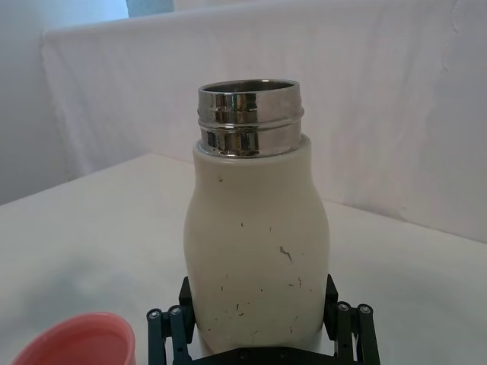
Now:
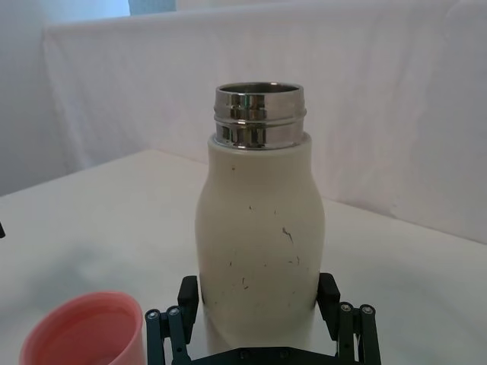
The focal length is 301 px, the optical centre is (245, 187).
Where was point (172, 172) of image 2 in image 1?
[172, 176]
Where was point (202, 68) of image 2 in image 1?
[201, 70]
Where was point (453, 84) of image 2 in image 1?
[465, 81]
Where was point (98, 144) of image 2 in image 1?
[99, 149]
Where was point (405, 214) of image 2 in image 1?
[415, 218]
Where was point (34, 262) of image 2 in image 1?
[30, 275]
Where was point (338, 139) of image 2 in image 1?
[343, 140]
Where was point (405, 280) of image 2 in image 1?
[416, 289]
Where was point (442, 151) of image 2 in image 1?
[453, 151]
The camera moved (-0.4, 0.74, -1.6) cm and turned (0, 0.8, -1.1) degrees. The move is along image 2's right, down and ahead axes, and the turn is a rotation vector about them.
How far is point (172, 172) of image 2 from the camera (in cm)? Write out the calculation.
In image 1: (172, 176)
Lens distortion: small
Without the rotation = (172, 176) rotated by (0, -0.8, 1.1) degrees = (168, 175)
Shift in x = 168 − 172 = -4 px, too small to triangulate
Estimated depth ≈ 63.7 cm
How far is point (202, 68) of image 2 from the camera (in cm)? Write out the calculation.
In image 1: (201, 70)
Lens distortion: small
Without the rotation = (201, 70) rotated by (0, -0.8, 1.1) degrees = (199, 69)
Shift in x = 199 − 202 = -3 px, too small to triangulate
Estimated depth ≈ 55.3 cm
